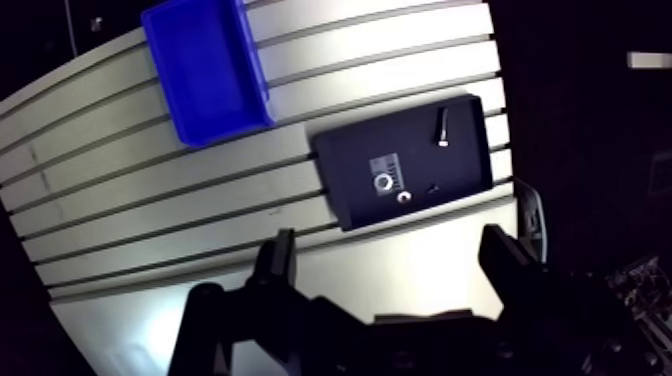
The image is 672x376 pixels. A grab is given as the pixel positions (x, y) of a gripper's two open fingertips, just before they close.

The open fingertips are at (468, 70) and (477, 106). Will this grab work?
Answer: No

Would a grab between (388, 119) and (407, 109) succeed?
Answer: No

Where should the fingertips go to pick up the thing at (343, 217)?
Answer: [[395, 103], [400, 124]]

